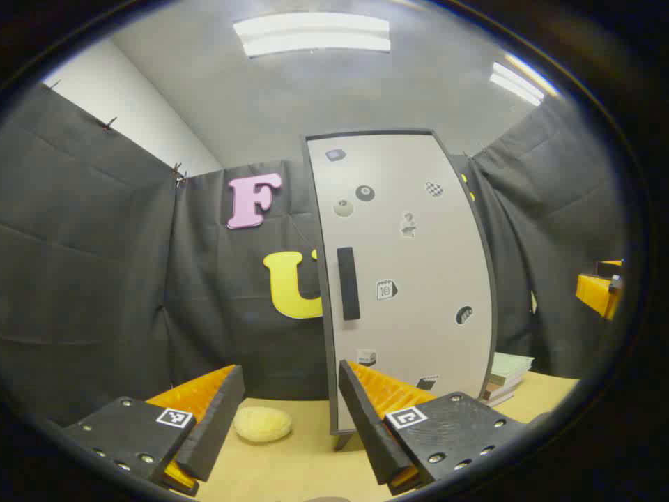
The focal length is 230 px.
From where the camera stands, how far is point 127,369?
1.531ft

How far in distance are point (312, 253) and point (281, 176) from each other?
0.592m

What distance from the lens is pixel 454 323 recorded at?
1.547 ft

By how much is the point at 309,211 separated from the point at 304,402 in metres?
1.079

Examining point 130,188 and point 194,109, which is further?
point 194,109

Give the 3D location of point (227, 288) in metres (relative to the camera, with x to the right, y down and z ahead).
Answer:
(-0.485, 0.198, 0.924)

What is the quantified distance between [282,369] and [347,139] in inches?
41.76

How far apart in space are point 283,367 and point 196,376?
1.532ft

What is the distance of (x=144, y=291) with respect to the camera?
72.8cm

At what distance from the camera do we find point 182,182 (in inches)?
45.41

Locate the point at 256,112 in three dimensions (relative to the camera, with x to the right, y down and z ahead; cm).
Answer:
(-80.1, -184.9, 201.4)

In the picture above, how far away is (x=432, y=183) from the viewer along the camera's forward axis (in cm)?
57.2

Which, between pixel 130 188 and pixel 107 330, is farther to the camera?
pixel 130 188

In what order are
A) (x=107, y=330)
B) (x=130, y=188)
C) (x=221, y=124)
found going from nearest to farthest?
1. (x=107, y=330)
2. (x=130, y=188)
3. (x=221, y=124)

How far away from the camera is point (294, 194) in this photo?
118.7 centimetres

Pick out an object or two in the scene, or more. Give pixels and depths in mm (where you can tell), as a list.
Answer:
- dark vertical handle (348, 283): 477 mm
- round pale yellow coaster (263, 424)
- wooden table (292, 467)
- tall grey cabinet (403, 279): 503 mm

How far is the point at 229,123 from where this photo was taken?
2093 mm

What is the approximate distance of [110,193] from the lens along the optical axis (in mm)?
601
